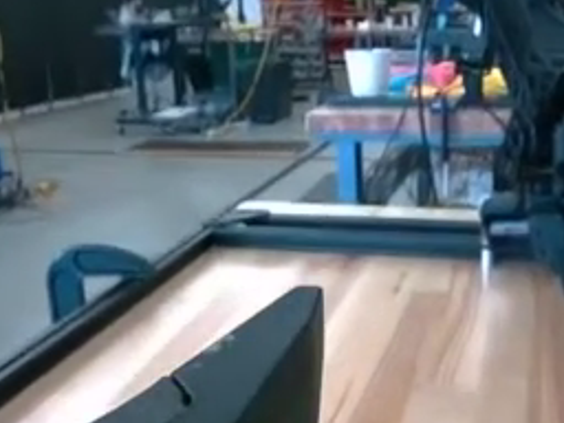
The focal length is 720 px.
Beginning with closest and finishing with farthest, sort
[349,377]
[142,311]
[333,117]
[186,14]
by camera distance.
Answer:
[349,377]
[142,311]
[333,117]
[186,14]

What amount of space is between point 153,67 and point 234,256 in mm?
4442

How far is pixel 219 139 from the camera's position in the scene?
4638 mm

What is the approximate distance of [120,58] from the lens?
17.248 ft

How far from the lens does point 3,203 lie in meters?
3.87

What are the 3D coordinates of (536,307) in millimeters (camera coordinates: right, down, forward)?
(214, 81, 578)

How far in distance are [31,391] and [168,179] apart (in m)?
3.50

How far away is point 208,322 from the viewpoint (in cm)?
60.7

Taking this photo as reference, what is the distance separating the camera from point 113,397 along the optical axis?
0.50 metres

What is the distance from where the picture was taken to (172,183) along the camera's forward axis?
3.88 metres

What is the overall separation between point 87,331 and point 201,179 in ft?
11.00

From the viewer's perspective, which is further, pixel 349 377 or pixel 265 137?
pixel 265 137

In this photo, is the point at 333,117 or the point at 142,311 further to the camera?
the point at 333,117

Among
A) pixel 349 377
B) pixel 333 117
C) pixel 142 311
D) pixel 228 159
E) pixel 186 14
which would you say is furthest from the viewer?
pixel 186 14

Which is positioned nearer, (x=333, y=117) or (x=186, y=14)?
(x=333, y=117)

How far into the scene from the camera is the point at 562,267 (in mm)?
585

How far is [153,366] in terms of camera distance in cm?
54.0

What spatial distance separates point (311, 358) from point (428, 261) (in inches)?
24.52

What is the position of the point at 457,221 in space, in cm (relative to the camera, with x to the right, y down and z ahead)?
(19.1, 1.1, 75.9)

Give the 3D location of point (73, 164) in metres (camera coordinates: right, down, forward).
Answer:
(-1.170, -0.276, 4.351)

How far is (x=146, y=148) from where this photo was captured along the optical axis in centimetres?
454.0

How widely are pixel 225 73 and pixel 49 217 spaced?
1703mm

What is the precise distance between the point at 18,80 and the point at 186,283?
4.30 metres
